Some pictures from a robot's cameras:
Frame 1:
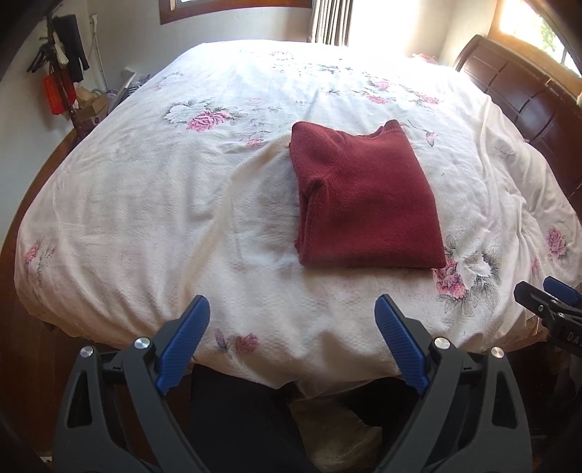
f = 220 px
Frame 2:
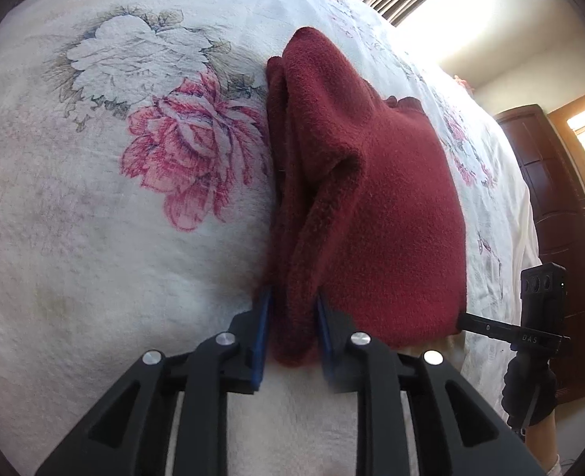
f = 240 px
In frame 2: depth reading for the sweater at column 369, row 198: 15 centimetres
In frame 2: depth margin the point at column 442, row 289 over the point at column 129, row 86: 7 centimetres
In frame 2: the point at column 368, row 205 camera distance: 15 centimetres
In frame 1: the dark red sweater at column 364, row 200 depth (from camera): 32 centimetres
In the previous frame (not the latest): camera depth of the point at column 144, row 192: 34 centimetres
